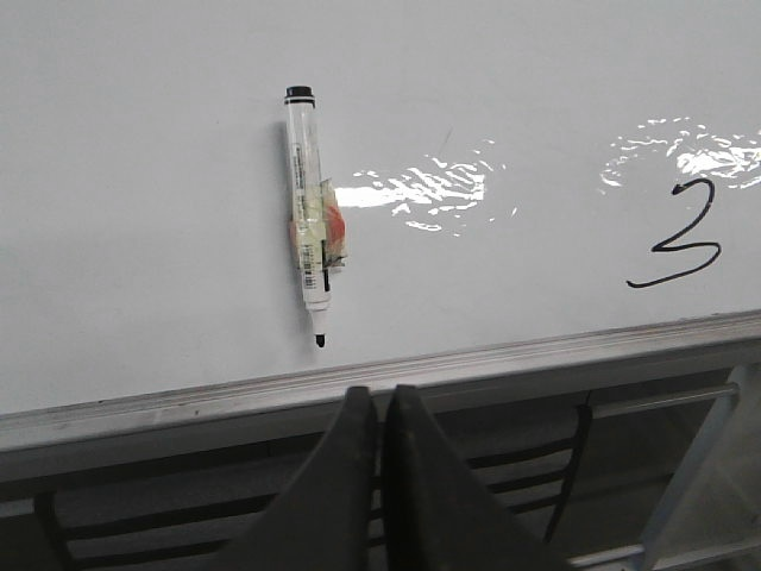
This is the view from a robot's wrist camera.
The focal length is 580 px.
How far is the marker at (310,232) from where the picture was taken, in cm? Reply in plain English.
The camera is 30.2cm from the marker at (310,232).
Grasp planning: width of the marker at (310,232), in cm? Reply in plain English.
Around 1.5cm, I'd say.
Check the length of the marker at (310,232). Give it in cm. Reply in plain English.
13.6cm or so.
